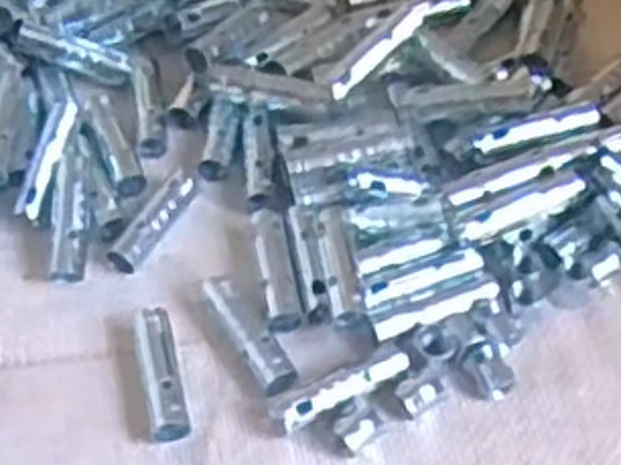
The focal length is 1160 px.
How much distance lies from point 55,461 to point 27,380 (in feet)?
0.09

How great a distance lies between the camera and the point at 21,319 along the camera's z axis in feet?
1.10

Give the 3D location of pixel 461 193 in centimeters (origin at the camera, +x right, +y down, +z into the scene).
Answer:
(4.4, -1.1, 33.9)

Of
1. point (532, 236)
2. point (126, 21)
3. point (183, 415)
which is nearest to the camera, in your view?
point (183, 415)

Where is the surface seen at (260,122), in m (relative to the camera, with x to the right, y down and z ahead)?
(-0.016, -0.035, 0.373)

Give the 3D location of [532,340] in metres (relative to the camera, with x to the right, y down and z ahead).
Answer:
(0.062, 0.030, 0.328)

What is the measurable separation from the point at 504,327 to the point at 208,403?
85 millimetres

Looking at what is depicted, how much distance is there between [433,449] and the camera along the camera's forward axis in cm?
30.8

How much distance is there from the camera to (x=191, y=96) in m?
0.38

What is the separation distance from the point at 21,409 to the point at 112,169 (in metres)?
0.09

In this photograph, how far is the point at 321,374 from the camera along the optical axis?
12.51 inches

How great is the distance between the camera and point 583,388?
320 millimetres

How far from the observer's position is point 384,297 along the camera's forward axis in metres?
0.33

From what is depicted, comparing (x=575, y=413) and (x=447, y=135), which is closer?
(x=575, y=413)

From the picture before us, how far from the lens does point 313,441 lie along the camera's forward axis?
30.9cm

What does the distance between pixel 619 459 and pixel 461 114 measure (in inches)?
4.71

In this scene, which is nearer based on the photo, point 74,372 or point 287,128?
point 74,372

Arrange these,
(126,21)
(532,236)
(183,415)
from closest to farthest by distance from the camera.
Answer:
1. (183,415)
2. (532,236)
3. (126,21)

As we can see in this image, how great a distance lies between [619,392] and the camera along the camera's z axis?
32.0cm

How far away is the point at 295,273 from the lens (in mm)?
333

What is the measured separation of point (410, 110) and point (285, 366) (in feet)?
0.34

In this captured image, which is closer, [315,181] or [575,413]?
[575,413]

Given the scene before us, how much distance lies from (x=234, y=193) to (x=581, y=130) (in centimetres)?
10.8
